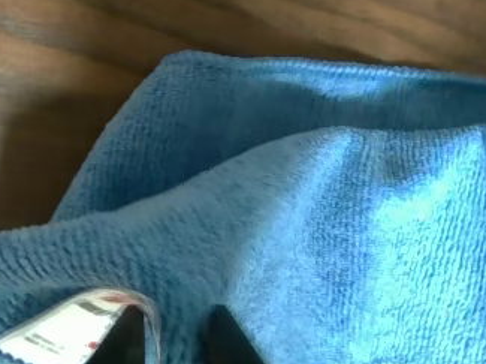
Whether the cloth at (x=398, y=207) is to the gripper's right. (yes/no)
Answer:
Yes
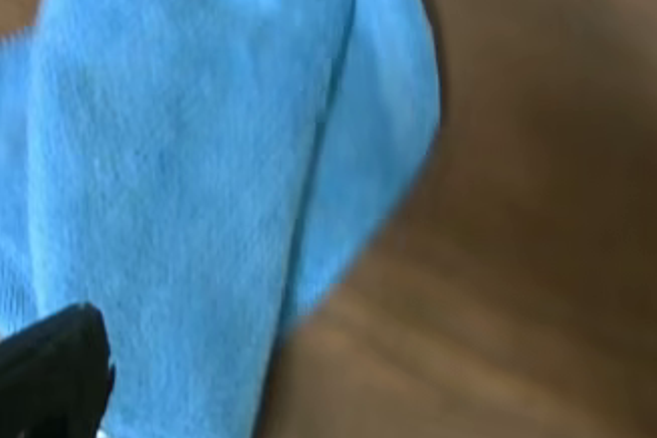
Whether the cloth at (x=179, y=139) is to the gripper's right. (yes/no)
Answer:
No
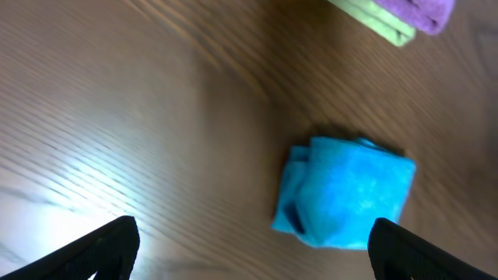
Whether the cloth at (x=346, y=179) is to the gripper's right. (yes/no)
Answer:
Yes
